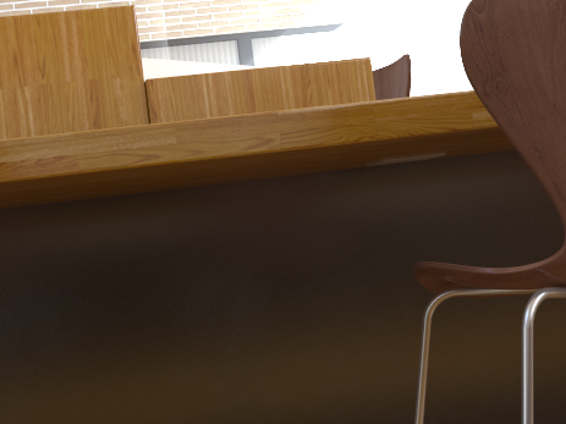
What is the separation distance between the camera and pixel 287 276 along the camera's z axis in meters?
2.05

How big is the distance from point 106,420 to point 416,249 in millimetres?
674

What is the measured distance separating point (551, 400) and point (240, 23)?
16.6 ft

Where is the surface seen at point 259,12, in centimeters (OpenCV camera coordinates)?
(-15, -126, 695)

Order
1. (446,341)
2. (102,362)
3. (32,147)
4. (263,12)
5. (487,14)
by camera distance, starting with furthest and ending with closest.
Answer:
(263,12), (446,341), (102,362), (32,147), (487,14)

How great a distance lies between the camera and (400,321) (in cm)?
210

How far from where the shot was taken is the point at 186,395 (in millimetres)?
1998

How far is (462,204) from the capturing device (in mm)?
2138

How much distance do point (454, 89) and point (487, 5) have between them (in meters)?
5.91

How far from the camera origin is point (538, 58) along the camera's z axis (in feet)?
3.85

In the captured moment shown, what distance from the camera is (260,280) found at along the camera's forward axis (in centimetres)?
204

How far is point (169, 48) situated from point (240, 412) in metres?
5.03

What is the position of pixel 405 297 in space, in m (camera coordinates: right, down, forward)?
(0.23, 0.17, 2.11)

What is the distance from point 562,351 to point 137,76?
102cm

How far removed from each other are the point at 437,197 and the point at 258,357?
47 centimetres

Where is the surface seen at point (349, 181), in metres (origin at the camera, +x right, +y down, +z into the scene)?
(0.12, -0.06, 2.09)

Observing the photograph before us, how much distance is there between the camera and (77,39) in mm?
2208

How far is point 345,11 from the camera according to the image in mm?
7089

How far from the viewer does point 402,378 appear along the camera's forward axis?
2.10 m

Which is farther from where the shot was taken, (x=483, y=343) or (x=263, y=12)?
(x=263, y=12)

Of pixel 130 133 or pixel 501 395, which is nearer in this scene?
pixel 130 133

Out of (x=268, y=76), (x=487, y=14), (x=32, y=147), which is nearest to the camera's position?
(x=487, y=14)

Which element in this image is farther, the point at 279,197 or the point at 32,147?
the point at 279,197
